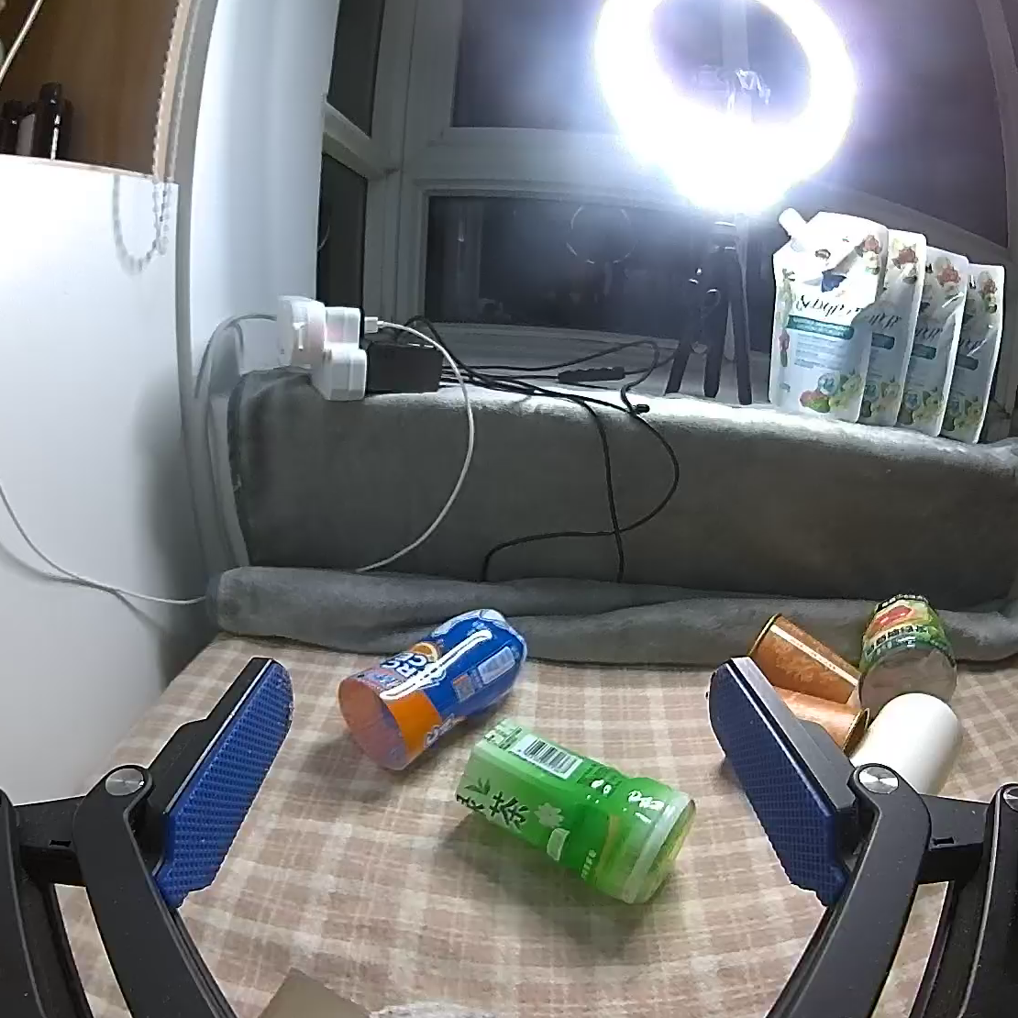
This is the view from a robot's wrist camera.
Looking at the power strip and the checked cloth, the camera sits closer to the checked cloth.
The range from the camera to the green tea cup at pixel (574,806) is 0.243 m.
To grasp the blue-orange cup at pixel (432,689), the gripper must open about 0.057 m.
